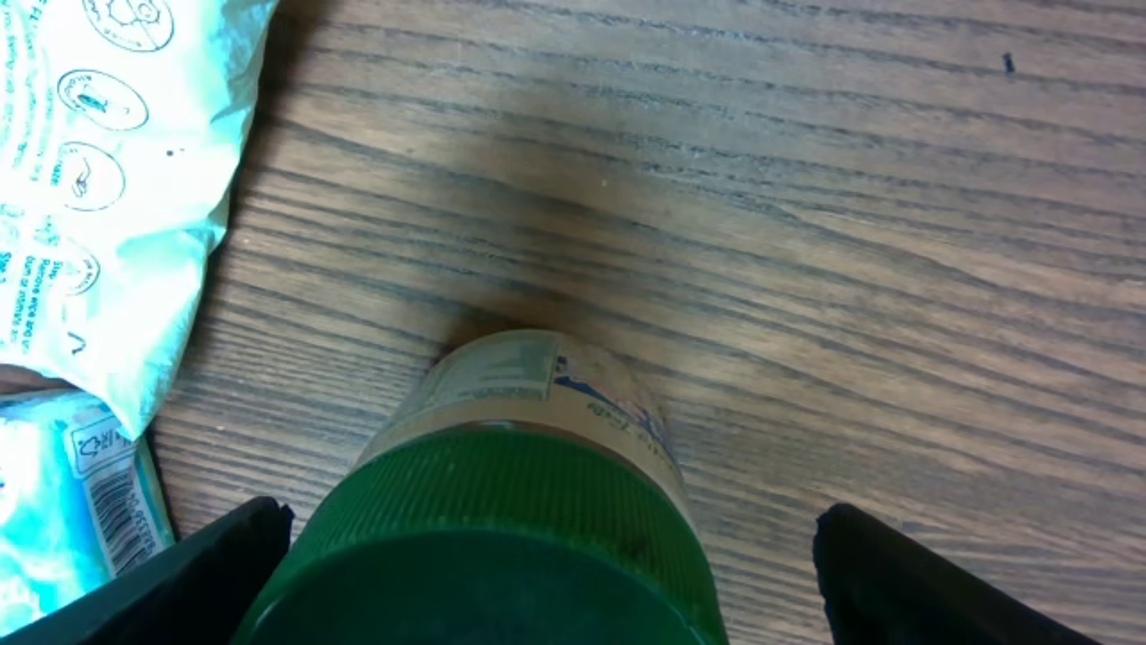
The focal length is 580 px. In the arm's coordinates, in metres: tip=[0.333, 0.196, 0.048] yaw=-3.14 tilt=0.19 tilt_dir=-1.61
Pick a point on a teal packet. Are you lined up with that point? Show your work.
Teal packet: pixel (85, 525)
Spot straight below the gripper: (567, 405)
Offset right in the image ≈ -0.113 m
Offset up in the image ≈ -0.023 m
Image right, in the arm's axes = (cos(yaw), sin(yaw)) = (cos(-3.14), sin(-3.14)) = (-1.000, -0.002)
Image up, in the arm's axes = (-sin(yaw), cos(yaw)) = (0.002, -1.000)
Move = offset right * image right + offset up * image up = -0.113 * (-1.000, -0.002) + (-0.023) * (0.002, -1.000) = (0.113, 0.023) m
Goal = tip + move = (0.333, 0.196) + (0.113, 0.023) = (0.446, 0.219) m
Length of the move = sqrt(0.113^2 + 0.023^2) = 0.115 m
Lined up (within 0.02 m)? 0.115 >= 0.02, so no
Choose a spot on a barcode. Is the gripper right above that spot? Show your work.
Barcode: pixel (120, 516)
Spot straight below the gripper: (567, 405)
Offset right in the image ≈ -0.112 m
Offset up in the image ≈ -0.027 m
Image right, in the arm's axes = (cos(yaw), sin(yaw)) = (cos(-3.14), sin(-3.14)) = (-1.000, -0.002)
Image up, in the arm's axes = (-sin(yaw), cos(yaw)) = (0.002, -1.000)
Move = offset right * image right + offset up * image up = -0.112 * (-1.000, -0.002) + (-0.027) * (0.002, -1.000) = (0.112, 0.027) m
Goal = tip + move = (0.333, 0.196) + (0.112, 0.027) = (0.445, 0.223) m
Length of the move = sqrt(0.112^2 + 0.027^2) = 0.115 m
Lined up (within 0.02 m)? 0.115 >= 0.02, so no
